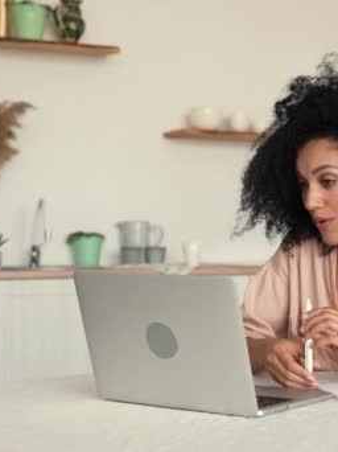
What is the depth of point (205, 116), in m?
4.250
